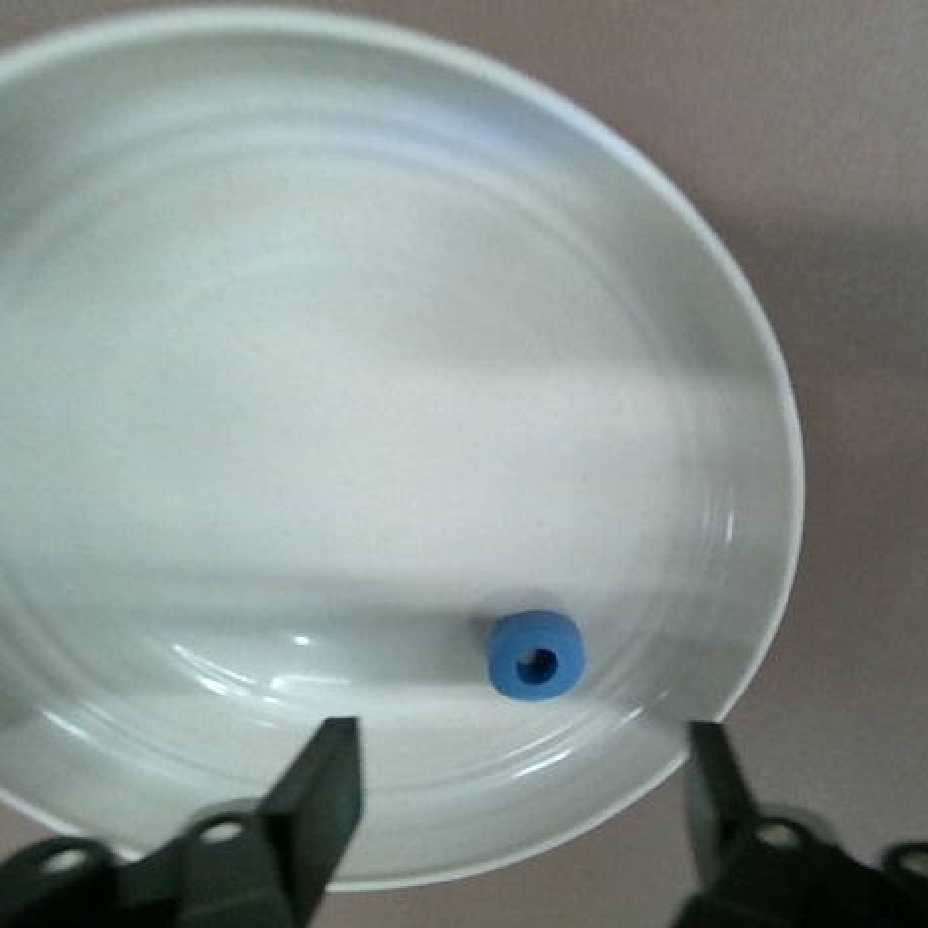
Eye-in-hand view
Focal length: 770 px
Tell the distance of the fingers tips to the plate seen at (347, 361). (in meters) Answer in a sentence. Distance from the claw tips to the plate seen at (347, 361) is estimated at 0.092 meters.
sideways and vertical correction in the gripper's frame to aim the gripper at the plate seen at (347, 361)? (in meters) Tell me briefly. Go 0.037 meters to the left and 0.084 meters up.
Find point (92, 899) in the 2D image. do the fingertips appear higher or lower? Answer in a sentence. The fingertips are higher in the 2D image.
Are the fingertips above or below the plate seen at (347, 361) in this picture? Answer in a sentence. In the picture, the fingertips are below the plate seen at (347, 361).
